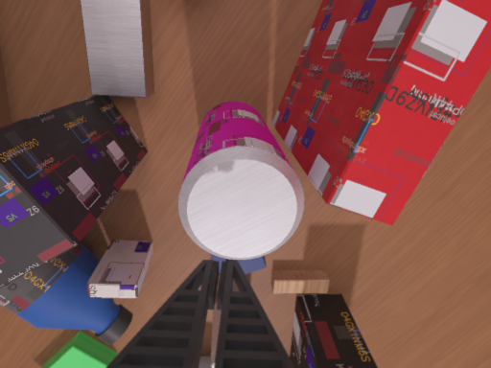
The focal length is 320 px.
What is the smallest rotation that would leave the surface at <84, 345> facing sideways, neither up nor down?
approximately 0°

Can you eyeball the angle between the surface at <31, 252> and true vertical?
approximately 90°

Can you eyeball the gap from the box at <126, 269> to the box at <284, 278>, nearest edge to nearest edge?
approximately 4 inches

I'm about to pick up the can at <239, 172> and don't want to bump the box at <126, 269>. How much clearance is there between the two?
approximately 4 inches

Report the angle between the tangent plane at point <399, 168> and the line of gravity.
approximately 90°

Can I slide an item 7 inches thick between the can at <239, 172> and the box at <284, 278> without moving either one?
no

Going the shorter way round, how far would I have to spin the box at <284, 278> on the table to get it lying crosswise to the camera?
approximately 3°

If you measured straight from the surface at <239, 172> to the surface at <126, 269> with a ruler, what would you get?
approximately 7 inches

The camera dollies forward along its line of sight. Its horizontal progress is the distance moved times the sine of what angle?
approximately 23°

